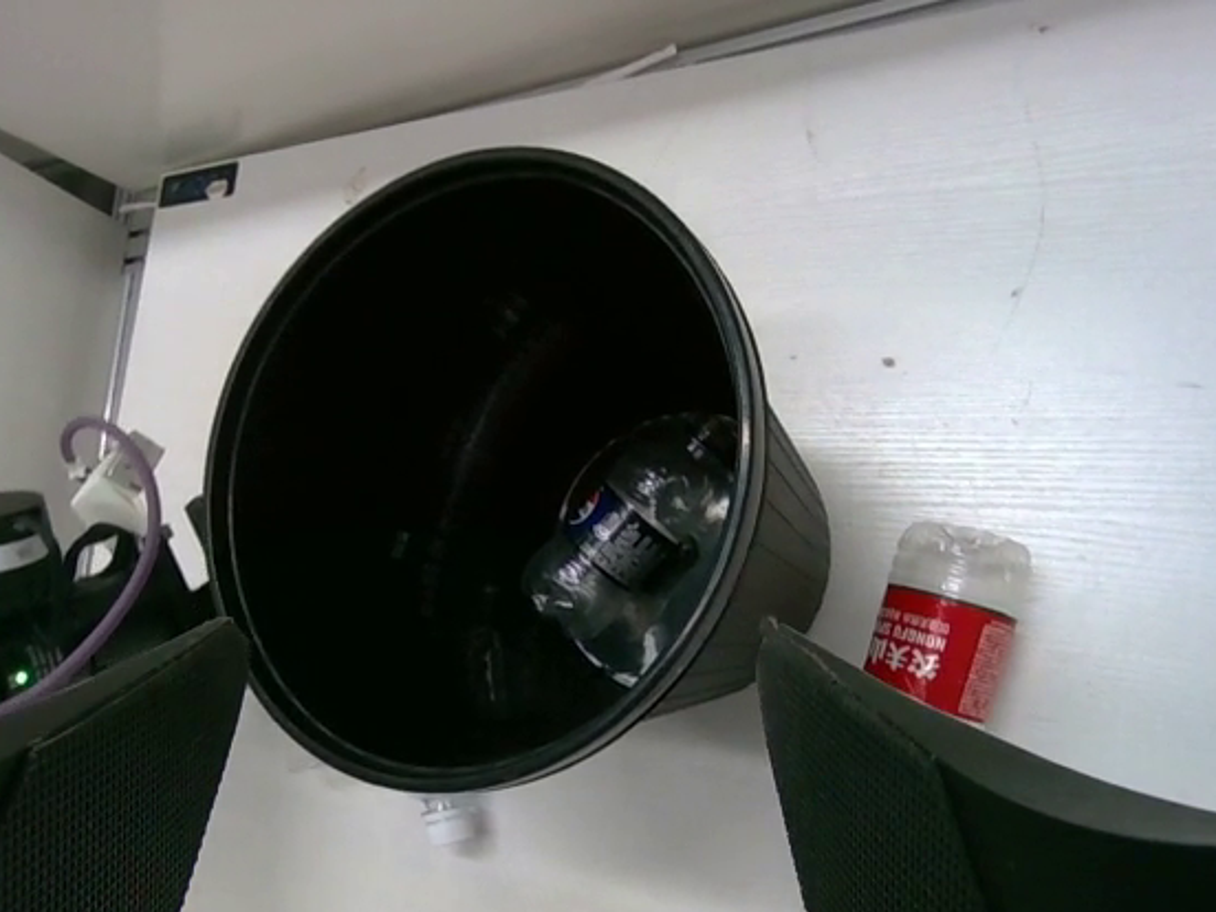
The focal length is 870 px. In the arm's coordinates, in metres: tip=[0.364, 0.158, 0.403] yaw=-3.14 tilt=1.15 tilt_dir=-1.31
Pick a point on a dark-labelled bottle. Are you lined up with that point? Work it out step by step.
Dark-labelled bottle: at (635, 543)
Spot straight below the gripper: (866, 691)
Gap right in the image: about -0.114 m
Gap up in the image: about 0.084 m
Image right, in the arm's axes = (cos(yaw), sin(yaw)) = (cos(-3.14), sin(-3.14)) = (-1.000, -0.002)
Image up, in the arm's axes = (-sin(yaw), cos(yaw)) = (0.002, -1.000)
Move = gap right * image right + gap up * image up = -0.114 * (-1.000, -0.002) + 0.084 * (0.002, -1.000) = (0.114, -0.084) m
Goal = tip + move = (0.364, 0.158) + (0.114, -0.084) = (0.478, 0.074) m
Distance to move = sqrt(0.114^2 + (-0.084)^2) = 0.142 m
Lined up (within 0.02 m)? 0.142 >= 0.02, so no
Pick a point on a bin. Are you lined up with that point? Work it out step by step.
Bin: at (404, 487)
Spot straight below the gripper: (866, 691)
Gap right in the image: about -0.197 m
Gap up in the image: about 0.101 m
Image right, in the arm's axes = (cos(yaw), sin(yaw)) = (cos(-3.14), sin(-3.14)) = (-1.000, -0.002)
Image up, in the arm's axes = (-sin(yaw), cos(yaw)) = (0.002, -1.000)
Move = gap right * image right + gap up * image up = -0.197 * (-1.000, -0.002) + 0.101 * (0.002, -1.000) = (0.197, -0.101) m
Goal = tip + move = (0.364, 0.158) + (0.197, -0.101) = (0.561, 0.057) m
Distance to move = sqrt(0.197^2 + (-0.101)^2) = 0.221 m
Lined up (within 0.02 m)? 0.221 >= 0.02, so no
